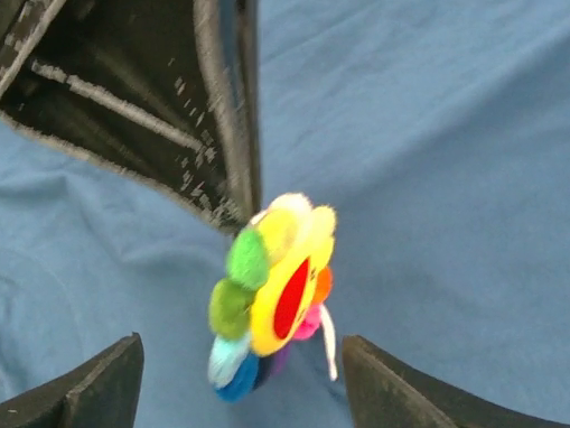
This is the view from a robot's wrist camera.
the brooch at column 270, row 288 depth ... 15 centimeters
